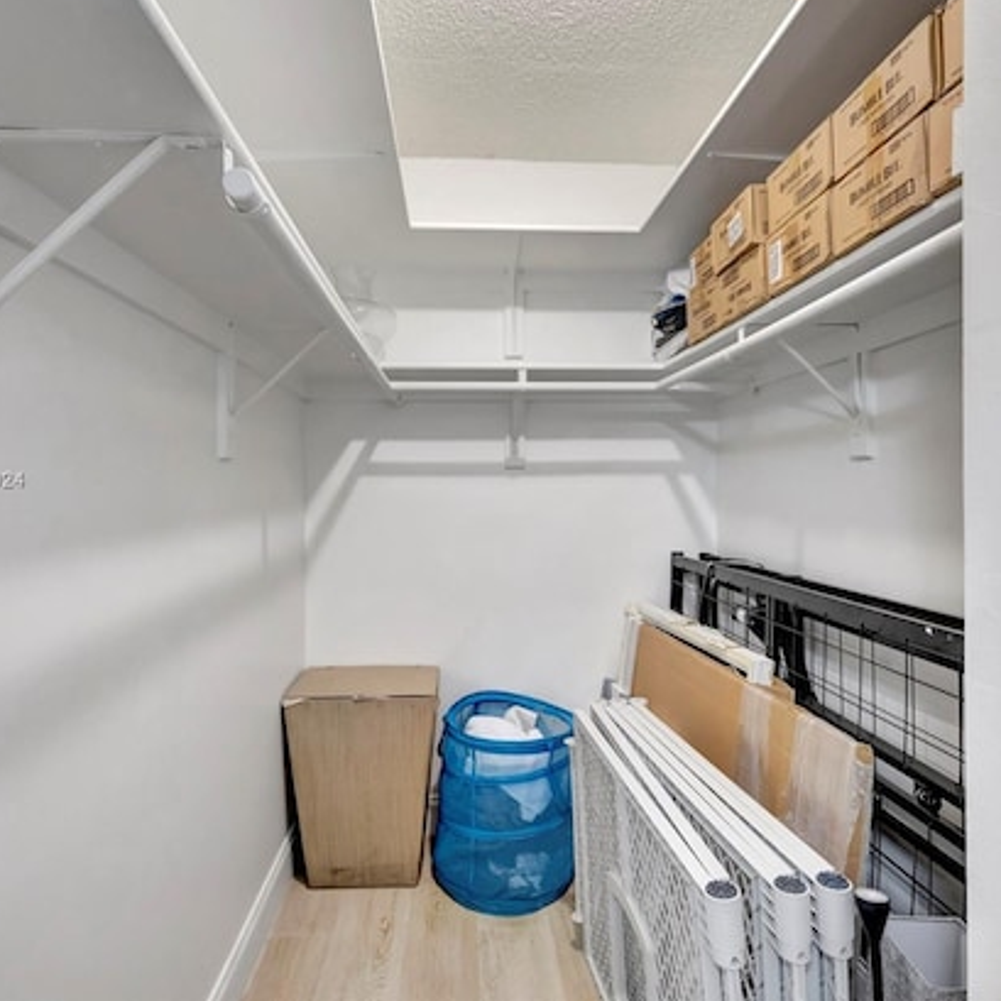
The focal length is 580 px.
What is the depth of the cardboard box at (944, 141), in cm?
78.0
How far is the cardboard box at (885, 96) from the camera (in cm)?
87.4
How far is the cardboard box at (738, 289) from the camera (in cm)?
131.5
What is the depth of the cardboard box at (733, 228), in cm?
129.6
